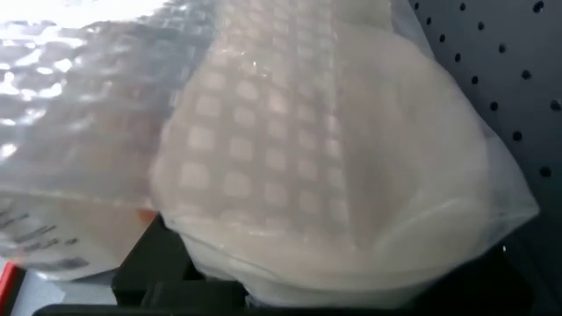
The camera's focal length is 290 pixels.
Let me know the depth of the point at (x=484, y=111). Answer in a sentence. The point at (x=484, y=111) sits 19.9cm from the camera.
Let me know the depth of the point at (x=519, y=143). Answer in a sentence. The point at (x=519, y=143) sits 17.4cm from the camera.
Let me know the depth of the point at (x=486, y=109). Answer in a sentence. The point at (x=486, y=109) sits 19.8cm from the camera.
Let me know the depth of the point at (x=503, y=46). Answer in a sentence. The point at (x=503, y=46) sits 19.4cm from the camera.
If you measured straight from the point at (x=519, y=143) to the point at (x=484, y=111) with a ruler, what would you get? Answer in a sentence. A straight line from the point at (x=519, y=143) to the point at (x=484, y=111) would be 3.5cm long.
